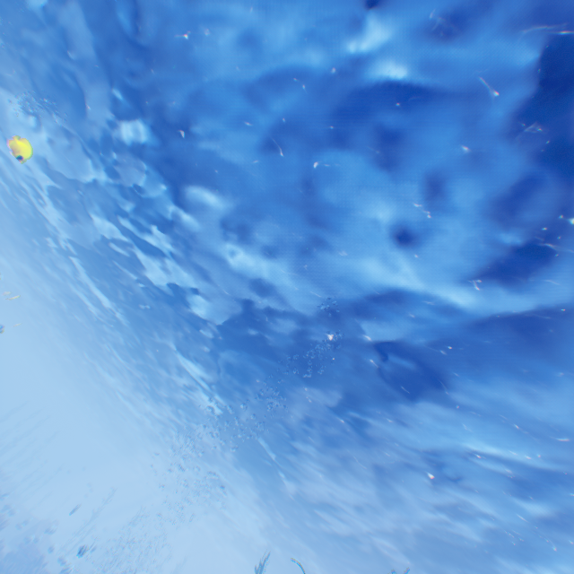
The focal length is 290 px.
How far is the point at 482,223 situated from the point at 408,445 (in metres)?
8.44

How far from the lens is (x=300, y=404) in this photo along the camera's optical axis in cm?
1315

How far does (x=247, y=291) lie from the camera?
441 inches

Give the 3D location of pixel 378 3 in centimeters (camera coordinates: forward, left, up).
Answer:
(523, -166, 517)

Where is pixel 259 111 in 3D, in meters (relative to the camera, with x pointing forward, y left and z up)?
(7.43, 0.71, 4.54)

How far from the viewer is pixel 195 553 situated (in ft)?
164

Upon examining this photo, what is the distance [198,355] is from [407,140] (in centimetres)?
1465

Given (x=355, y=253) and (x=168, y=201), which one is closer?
(x=355, y=253)

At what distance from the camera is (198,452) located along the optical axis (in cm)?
2622

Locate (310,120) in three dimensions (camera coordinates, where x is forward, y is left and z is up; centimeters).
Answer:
(685, -57, 397)

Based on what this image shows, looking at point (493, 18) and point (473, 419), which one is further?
point (473, 419)

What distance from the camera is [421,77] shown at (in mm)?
5395

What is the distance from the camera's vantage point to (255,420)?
16.5 meters

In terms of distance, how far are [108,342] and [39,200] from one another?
12.2 metres

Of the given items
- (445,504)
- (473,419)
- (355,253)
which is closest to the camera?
(355,253)

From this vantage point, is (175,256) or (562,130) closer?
(562,130)

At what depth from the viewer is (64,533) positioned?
44156 mm

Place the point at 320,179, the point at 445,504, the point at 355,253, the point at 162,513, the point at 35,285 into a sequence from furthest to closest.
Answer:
1. the point at 162,513
2. the point at 35,285
3. the point at 445,504
4. the point at 355,253
5. the point at 320,179

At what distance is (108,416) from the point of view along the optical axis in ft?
145

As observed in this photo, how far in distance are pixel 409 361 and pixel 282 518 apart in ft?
70.3

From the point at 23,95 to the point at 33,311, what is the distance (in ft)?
106

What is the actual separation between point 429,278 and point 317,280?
3.20 meters

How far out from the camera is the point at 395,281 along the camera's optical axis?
7660 mm
